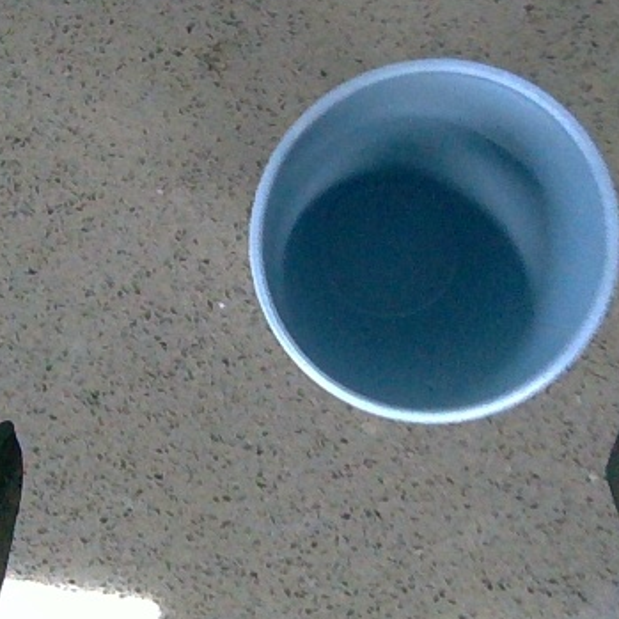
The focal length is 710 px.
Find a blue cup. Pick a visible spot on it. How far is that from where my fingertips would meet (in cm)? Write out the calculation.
Where the fingertips would meet: at (302, 448), depth ≈ 10.2 cm
Blue cup: at (437, 222), depth ≈ 25.1 cm
Forward = object depth − fingertip depth = 25.1 − 10.2 = 14.9 cm
Right of the fingertips ≈ 6.1 cm
Down from the fingertips ≈ -4.9 cm
Straight-line distance = √(forward² + right² + down²) = √(14.9² + 6.1² + (-4.9)²) = 16.8 cm
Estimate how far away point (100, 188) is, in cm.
26.5
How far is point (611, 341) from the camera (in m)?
0.24
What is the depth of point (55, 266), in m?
0.27
